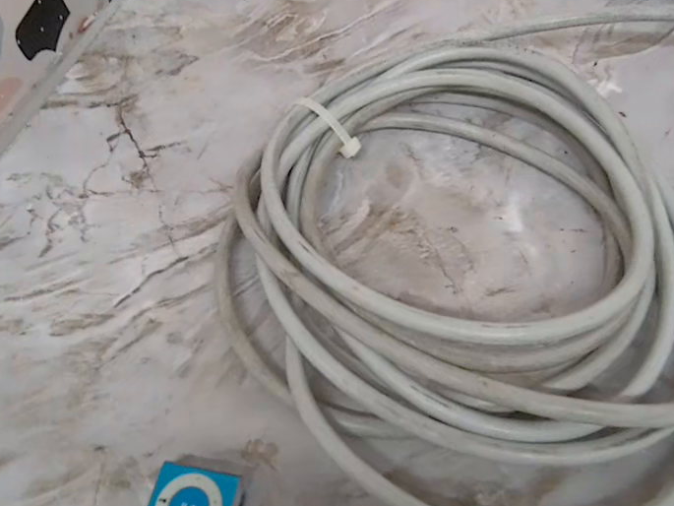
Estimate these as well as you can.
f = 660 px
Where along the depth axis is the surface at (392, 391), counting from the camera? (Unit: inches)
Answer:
9.2
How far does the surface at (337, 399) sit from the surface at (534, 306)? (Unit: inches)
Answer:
3.4
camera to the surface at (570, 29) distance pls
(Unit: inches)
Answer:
15.5
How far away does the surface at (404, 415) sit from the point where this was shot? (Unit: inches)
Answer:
8.6
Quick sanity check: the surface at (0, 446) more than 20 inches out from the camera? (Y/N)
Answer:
N
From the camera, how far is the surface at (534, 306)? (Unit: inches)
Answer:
10.4
